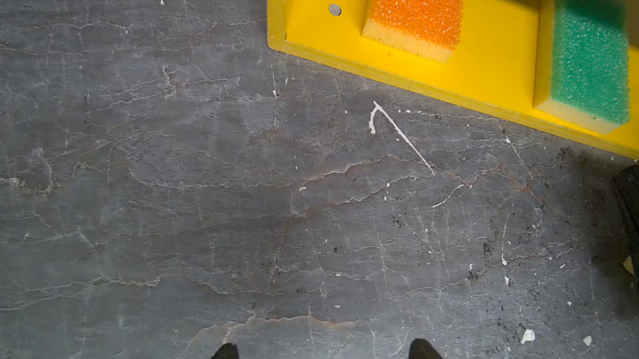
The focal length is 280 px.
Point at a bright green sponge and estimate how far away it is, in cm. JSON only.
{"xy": [583, 59], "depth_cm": 22.5}
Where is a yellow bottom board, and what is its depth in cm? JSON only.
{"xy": [479, 66], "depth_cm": 23.0}
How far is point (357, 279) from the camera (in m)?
0.190
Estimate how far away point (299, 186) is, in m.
0.195
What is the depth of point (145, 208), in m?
0.175
